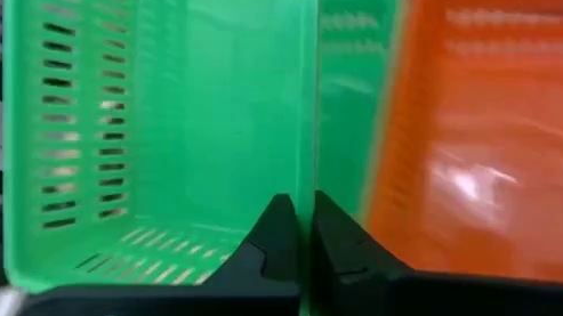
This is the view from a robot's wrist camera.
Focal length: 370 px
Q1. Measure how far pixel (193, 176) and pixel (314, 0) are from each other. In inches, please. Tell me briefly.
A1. approx 4.1 in

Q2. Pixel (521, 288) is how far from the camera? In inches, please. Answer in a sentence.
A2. It's roughly 1.5 in from the lens.

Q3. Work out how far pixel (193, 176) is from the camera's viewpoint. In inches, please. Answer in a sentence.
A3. It's 6.6 in away.

